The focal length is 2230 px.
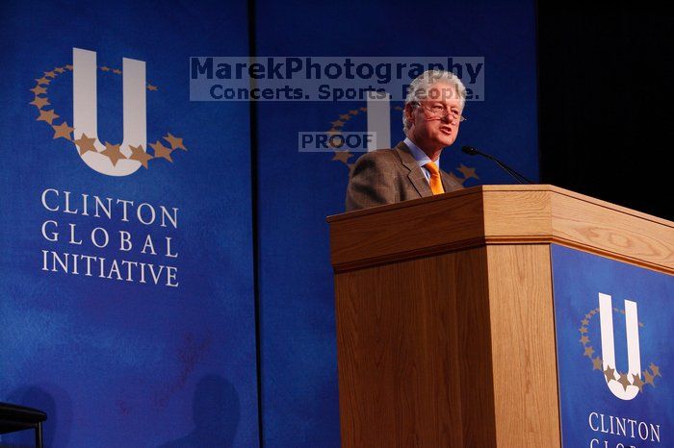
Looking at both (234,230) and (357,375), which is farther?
(234,230)

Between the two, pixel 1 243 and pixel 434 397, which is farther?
pixel 1 243

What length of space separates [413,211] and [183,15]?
13.6ft

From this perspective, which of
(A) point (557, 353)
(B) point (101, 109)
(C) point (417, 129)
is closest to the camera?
(A) point (557, 353)

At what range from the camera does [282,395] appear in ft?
29.9

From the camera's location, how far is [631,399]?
5320 millimetres

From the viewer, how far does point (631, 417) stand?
17.4 ft

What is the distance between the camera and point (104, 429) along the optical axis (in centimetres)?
825

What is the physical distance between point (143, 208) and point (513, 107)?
2.07m

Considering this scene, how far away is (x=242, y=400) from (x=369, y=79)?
173 cm

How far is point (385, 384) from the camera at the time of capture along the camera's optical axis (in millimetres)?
5441

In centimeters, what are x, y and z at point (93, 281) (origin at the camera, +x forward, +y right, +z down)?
(848, -92, 22)

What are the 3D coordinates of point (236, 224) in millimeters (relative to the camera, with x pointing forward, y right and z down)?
(9250, -417, 2)

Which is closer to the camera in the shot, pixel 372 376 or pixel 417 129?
pixel 372 376

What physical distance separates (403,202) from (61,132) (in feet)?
11.0

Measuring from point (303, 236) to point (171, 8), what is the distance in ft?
3.66

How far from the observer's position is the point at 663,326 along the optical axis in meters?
5.62

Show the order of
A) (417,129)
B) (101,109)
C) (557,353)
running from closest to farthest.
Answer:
(557,353), (417,129), (101,109)

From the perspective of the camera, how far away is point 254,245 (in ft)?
30.8

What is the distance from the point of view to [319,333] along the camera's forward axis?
9.29 m

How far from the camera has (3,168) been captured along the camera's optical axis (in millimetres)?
8312

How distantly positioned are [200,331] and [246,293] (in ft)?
1.13

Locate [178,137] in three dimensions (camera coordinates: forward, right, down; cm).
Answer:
(920, -65, -36)
